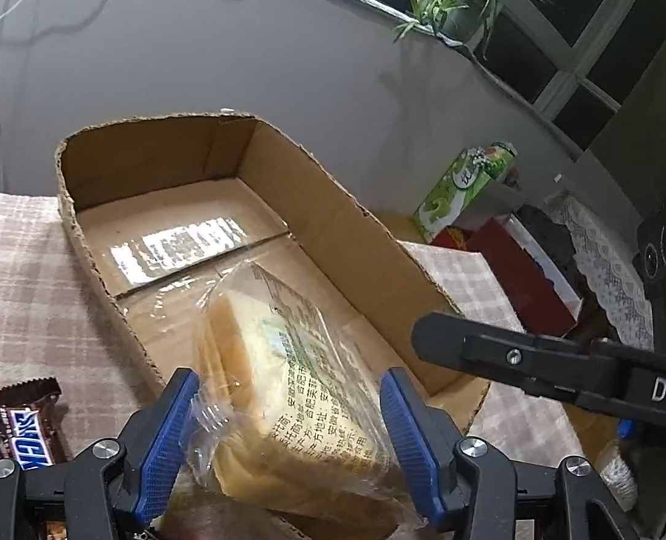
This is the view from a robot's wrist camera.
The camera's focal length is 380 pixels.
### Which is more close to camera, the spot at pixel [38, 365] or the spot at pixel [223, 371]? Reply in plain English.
The spot at pixel [223, 371].

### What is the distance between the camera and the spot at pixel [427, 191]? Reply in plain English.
The depth is 90.1 cm.

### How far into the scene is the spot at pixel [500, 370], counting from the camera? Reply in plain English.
Estimated at 11.5 cm.

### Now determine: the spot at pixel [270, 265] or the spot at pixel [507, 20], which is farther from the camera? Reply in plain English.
the spot at pixel [507, 20]

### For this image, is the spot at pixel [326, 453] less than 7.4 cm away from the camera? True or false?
false

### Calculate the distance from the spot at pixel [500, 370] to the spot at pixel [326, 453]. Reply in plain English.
Around 6.5 cm, point to point.

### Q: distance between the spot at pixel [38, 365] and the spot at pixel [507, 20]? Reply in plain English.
They're about 189.4 cm apart.

